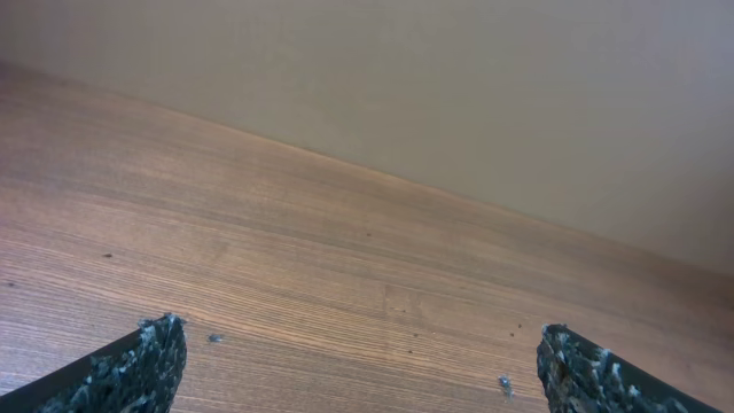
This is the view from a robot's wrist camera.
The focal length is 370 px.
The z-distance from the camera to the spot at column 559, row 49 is 53.8 cm.
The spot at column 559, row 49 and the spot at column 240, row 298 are 54.2 cm apart.
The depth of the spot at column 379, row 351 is 31.5 cm.
